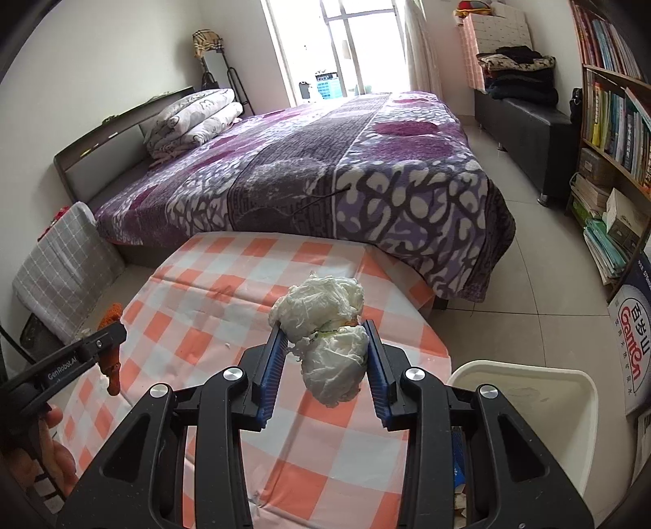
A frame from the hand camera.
How far from the camera would you say point 417,80 is?
157.1 centimetres.
Point 193,229 or point 274,351: which one is nearer the camera?
Point 274,351.
Say how far point 457,86 is from point 247,426.
247.0 centimetres.
Which of point 457,86 and point 247,426 is the camera farther from?
Point 457,86.
